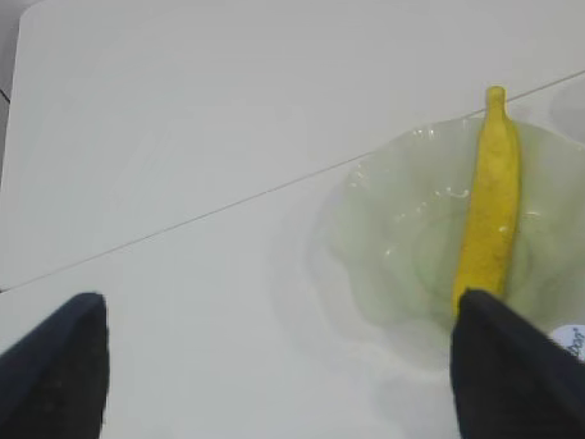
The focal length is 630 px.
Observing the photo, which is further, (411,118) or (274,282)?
(411,118)

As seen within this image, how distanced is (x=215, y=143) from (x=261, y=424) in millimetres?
326

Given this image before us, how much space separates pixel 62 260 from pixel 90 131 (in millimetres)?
197

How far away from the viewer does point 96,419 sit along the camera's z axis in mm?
115

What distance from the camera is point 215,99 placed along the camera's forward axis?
0.759 metres

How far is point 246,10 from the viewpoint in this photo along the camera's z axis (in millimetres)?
855

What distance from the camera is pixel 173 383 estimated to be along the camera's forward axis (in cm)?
54.4

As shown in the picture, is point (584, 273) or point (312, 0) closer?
point (584, 273)

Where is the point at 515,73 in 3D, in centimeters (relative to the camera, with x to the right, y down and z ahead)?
(23.0, -15.1, 65.4)

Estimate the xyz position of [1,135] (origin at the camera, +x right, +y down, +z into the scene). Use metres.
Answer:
(-0.567, -0.165, 1.205)

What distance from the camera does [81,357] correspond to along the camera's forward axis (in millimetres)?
105

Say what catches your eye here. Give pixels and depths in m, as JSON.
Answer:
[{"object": "plate", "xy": [394, 256], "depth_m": 0.551}]

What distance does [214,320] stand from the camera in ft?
1.866

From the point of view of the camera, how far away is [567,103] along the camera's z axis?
2.009 feet

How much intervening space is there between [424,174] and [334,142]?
125mm

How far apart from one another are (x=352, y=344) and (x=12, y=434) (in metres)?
0.453

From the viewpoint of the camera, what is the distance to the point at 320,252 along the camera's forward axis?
582 millimetres
